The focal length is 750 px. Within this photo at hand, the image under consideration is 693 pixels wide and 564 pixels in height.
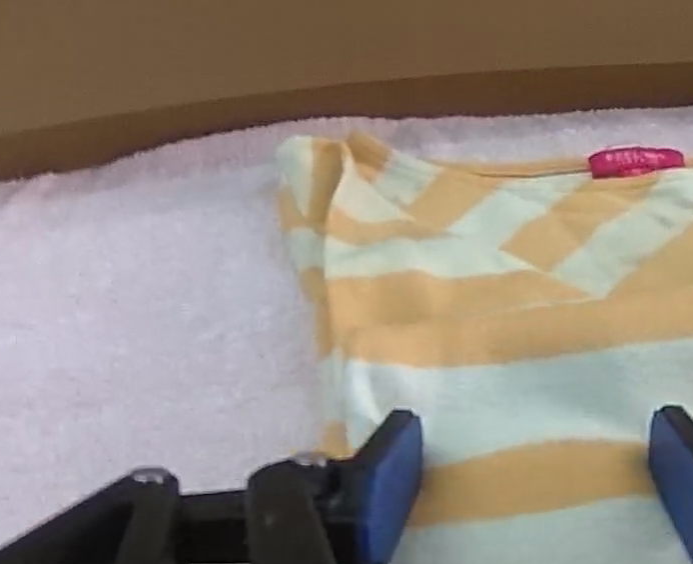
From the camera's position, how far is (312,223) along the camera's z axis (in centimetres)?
28.0

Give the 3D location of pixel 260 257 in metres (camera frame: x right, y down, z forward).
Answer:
(-0.034, -0.009, 0.286)

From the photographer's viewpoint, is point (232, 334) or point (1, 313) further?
point (1, 313)

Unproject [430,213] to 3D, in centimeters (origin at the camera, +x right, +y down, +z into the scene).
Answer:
(3.2, -2.6, 28.3)

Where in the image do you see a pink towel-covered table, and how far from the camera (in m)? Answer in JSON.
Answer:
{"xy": [14, 345], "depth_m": 0.264}

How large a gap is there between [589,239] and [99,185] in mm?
239

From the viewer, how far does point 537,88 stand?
14.21 inches

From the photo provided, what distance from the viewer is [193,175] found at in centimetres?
35.0

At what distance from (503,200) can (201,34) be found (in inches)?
6.61

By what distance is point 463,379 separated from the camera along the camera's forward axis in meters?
0.167

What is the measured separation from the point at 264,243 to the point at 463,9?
147 mm

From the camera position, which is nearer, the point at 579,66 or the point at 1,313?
the point at 1,313

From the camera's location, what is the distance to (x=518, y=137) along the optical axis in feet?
1.091

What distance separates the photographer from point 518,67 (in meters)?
0.354

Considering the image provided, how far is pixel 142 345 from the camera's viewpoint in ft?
0.829

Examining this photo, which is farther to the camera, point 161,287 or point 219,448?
point 161,287

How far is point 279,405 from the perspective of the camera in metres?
0.220

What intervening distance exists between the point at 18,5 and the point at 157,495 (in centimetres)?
31.1
